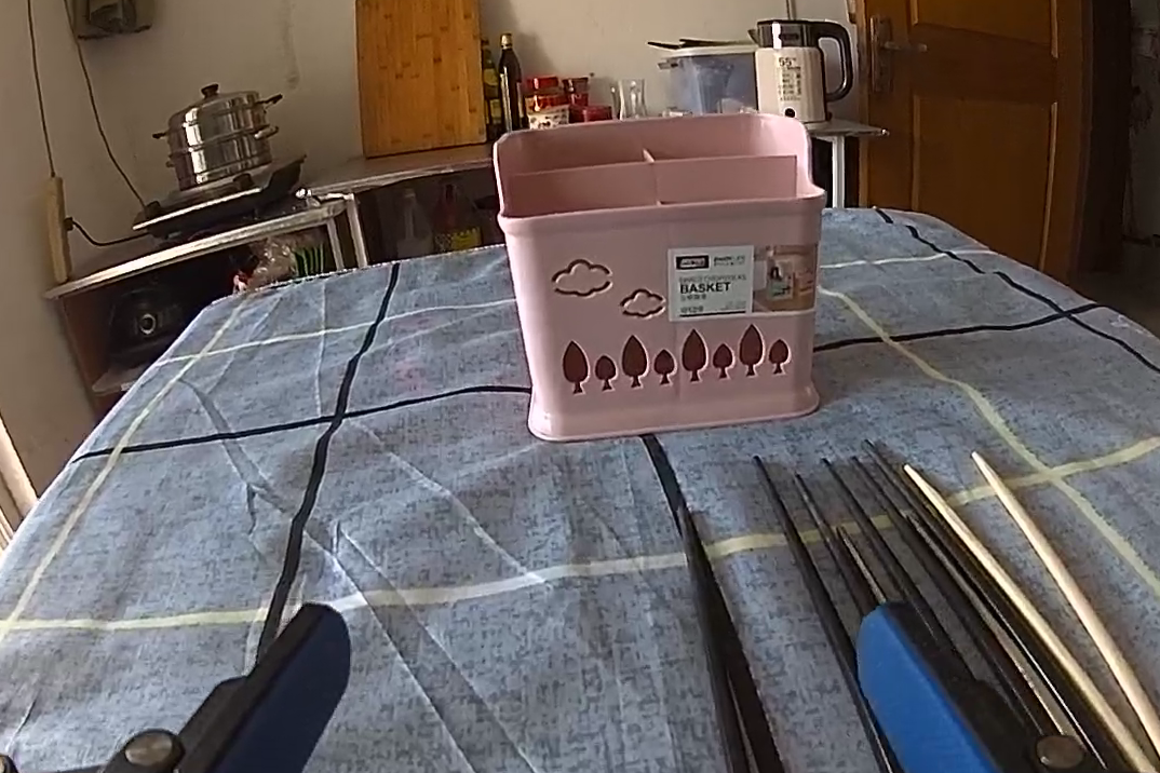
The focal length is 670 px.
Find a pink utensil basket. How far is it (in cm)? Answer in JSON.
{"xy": [661, 287], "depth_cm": 29.2}
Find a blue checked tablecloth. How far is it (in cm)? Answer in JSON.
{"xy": [448, 503], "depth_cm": 27.8}
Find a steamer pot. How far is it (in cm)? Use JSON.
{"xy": [221, 141], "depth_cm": 115.7}
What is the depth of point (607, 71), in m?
1.523
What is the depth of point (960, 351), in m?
0.365
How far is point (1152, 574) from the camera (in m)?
0.189
